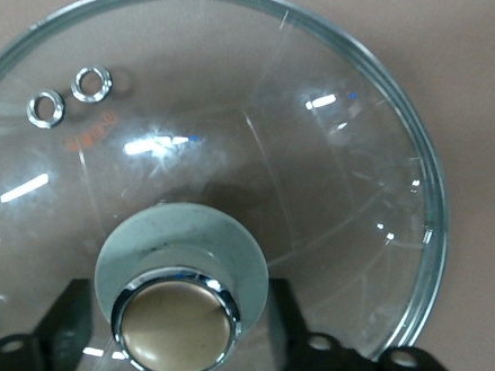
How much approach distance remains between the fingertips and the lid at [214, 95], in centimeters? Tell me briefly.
3.5 cm in the pointing direction.
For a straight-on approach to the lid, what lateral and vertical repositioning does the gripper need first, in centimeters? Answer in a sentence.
Jog 1.4 cm right and 7.6 cm up.
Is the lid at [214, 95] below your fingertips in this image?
No.
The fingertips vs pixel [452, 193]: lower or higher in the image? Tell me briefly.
In the image, the fingertips appear lower than pixel [452, 193].
